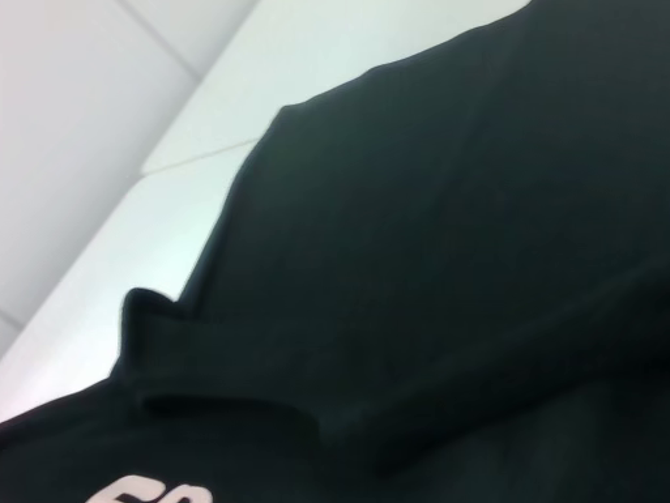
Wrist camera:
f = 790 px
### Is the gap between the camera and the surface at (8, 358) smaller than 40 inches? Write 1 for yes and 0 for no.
1

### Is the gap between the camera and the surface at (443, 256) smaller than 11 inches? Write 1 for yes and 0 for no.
0

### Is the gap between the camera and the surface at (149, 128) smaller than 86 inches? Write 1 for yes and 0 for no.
1

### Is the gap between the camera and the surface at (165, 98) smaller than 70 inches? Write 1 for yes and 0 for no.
1

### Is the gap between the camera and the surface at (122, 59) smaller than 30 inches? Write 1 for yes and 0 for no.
0

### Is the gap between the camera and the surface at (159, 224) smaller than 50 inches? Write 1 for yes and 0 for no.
1

